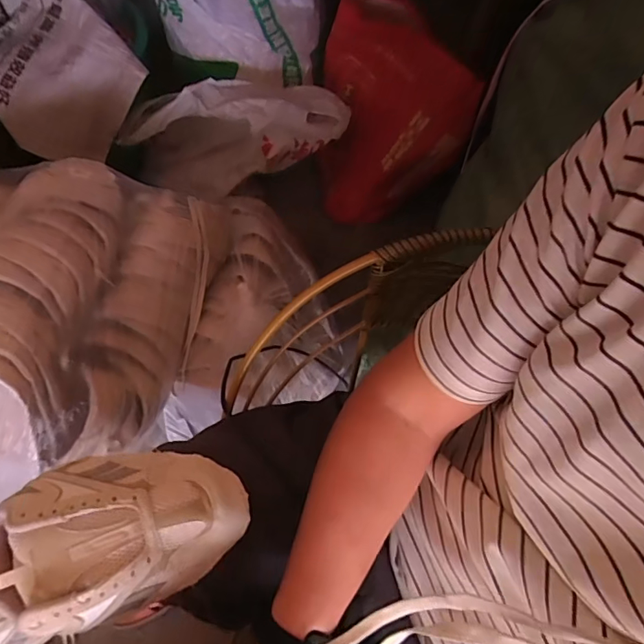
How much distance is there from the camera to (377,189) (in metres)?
1.032

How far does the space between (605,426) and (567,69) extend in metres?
0.376

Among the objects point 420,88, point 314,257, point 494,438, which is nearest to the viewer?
point 494,438

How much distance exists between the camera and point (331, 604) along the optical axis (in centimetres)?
36.0

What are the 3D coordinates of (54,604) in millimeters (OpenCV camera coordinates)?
(-210, 220, 361)

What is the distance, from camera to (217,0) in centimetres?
86.9

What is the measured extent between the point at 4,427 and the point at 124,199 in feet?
1.191

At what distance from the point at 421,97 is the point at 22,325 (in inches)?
30.07

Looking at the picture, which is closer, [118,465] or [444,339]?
[444,339]

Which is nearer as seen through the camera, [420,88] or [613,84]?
[613,84]

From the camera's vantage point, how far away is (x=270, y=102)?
87.6cm

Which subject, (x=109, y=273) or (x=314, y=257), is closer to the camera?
(x=109, y=273)

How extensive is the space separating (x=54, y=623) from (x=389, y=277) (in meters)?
0.403

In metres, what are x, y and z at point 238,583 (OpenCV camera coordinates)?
(-0.080, 0.244, 0.448)

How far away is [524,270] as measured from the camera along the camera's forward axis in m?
0.279

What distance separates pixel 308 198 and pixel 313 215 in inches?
1.68

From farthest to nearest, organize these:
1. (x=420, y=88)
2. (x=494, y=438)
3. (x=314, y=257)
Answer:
(x=314, y=257), (x=420, y=88), (x=494, y=438)

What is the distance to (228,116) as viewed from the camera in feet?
2.964

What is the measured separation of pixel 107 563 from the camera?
38.2cm

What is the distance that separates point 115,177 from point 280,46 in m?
0.480

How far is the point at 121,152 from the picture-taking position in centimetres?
104.7

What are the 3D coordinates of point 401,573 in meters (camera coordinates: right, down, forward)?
(0.069, 0.224, 0.441)

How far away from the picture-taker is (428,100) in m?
0.864
